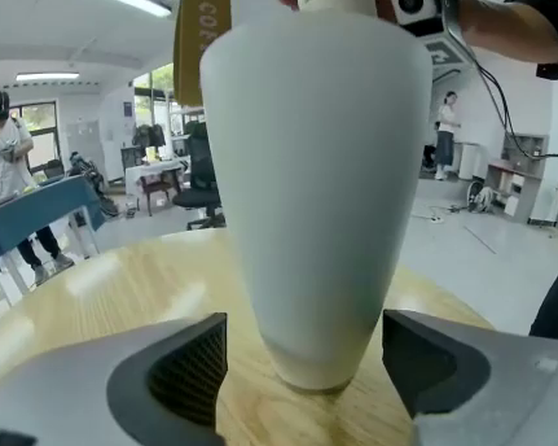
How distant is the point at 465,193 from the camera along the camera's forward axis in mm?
2491

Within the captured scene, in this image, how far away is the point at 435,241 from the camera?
155.8cm

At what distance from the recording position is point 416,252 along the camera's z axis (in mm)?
1476

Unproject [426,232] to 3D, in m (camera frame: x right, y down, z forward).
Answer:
(1.564, 0.121, 1.735)

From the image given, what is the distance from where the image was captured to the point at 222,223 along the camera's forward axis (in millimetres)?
1993

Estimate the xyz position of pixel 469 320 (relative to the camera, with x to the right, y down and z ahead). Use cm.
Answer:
(17.9, 10.0, 12.6)

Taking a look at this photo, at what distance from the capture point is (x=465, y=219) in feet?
6.13

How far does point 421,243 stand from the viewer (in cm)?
157.7

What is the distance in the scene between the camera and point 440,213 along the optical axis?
2.11m

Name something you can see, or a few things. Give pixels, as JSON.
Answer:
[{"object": "white tapered bottle", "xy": [319, 179]}]

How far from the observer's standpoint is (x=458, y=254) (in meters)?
1.32
